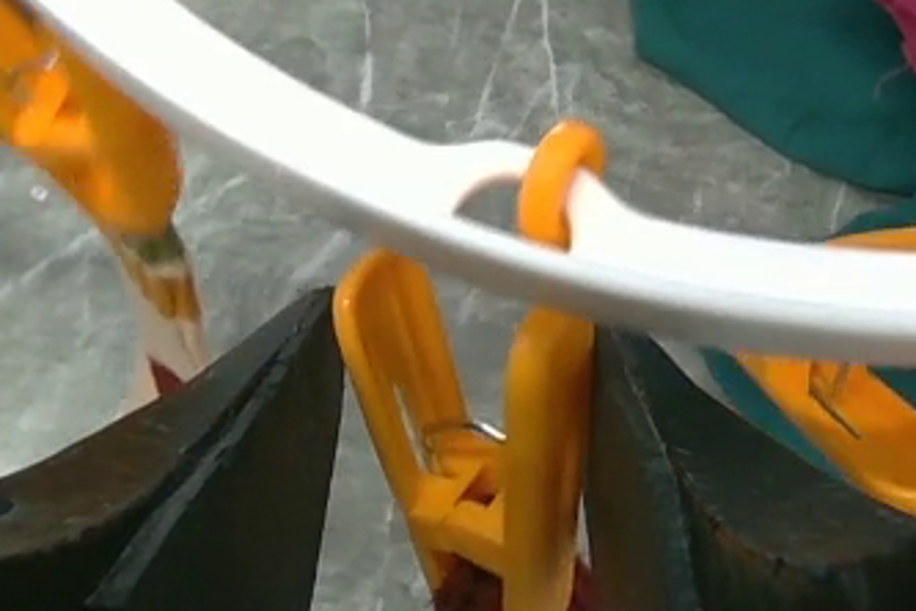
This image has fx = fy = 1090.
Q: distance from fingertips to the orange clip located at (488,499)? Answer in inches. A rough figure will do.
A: 1
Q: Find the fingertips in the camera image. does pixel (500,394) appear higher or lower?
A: lower
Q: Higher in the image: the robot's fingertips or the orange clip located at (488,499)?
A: the robot's fingertips
